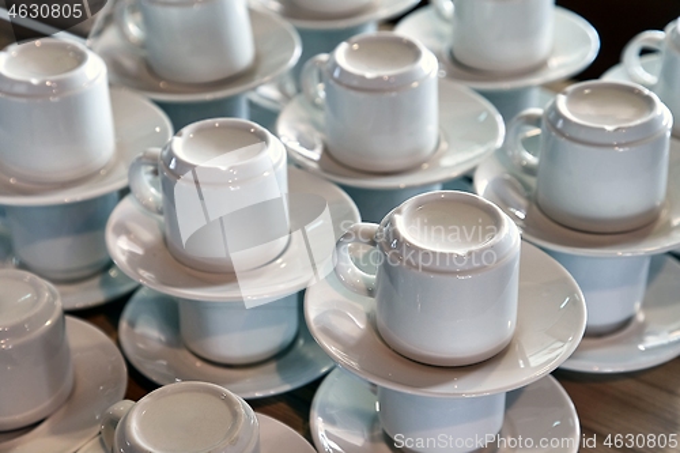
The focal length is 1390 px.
**Question:** 0.009 meters wide hole, the cup handle at [347, 263] pass or not
1. No
2. Yes
**Answer:** 1.

**Question:** If you measured straight from the white saucer at [487, 377] to the cup handle at [347, 263] with a ruler, what would you get?
1. 0.056 meters
2. 0.099 meters
**Answer:** 2.

**Question:** What's your best estimate of how long the white saucer at [487, 377] is?
1. 0.206 meters
2. 0.136 meters
**Answer:** 2.

